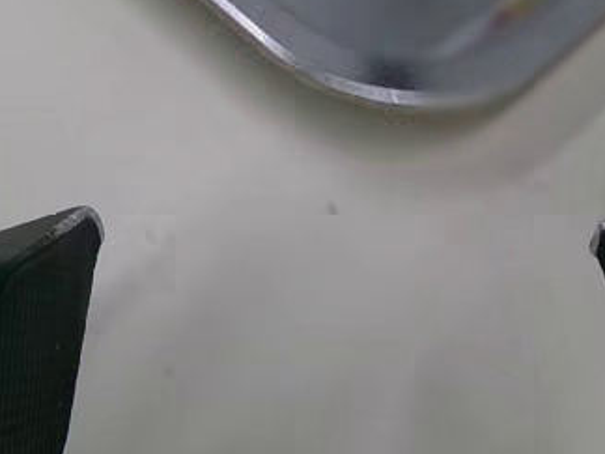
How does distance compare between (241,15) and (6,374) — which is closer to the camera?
(6,374)

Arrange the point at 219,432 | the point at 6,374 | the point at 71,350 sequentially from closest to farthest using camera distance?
the point at 6,374
the point at 71,350
the point at 219,432

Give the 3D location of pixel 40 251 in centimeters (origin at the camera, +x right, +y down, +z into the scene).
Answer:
(-2.9, 0.3, 8.1)

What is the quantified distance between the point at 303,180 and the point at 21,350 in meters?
0.111

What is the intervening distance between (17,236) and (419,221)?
10.8cm

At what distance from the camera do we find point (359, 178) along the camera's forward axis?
7.04 inches

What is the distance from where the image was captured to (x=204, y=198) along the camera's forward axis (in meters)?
0.174

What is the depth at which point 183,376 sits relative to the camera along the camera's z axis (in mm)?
154

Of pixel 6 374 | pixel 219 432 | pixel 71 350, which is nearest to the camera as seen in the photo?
pixel 6 374

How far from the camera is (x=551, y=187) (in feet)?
0.586

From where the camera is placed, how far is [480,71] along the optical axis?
0.559 ft

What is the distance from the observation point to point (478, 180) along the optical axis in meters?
0.179

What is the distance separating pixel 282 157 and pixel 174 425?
0.226 feet

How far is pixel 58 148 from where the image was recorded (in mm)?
179

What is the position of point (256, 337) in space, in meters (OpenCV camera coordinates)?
(-0.010, 0.024, 0.159)

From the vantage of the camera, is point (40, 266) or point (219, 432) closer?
point (40, 266)

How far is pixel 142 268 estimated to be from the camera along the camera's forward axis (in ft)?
0.541

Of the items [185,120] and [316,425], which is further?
[185,120]

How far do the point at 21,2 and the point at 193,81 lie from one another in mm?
57

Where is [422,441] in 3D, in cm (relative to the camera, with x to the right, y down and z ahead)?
(2.4, 4.4, 15.1)

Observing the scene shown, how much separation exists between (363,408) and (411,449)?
1.3 cm

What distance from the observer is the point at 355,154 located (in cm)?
18.2

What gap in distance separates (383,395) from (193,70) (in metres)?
0.098
